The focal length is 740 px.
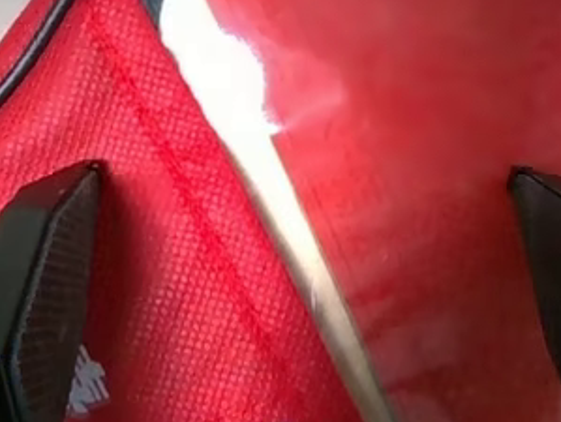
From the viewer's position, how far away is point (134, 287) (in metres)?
0.135

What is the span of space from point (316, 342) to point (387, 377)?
14 millimetres

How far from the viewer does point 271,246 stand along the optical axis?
5.18 inches

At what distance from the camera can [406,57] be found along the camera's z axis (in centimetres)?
13.4

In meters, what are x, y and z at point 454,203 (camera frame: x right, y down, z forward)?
(0.031, -0.001, 0.131)

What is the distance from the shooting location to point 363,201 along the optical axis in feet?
0.431

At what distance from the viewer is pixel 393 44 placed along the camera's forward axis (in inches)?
5.26

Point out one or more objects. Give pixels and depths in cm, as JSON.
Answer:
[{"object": "ping-pong paddle", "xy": [537, 105], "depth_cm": 13.5}]

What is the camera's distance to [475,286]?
132mm

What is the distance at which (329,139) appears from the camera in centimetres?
13.2

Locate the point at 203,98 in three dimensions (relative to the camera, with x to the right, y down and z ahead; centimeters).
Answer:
(-1.4, -2.0, 13.1)

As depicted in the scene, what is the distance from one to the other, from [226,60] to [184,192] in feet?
0.081

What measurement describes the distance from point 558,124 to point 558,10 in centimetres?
2.2

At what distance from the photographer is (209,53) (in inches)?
5.17
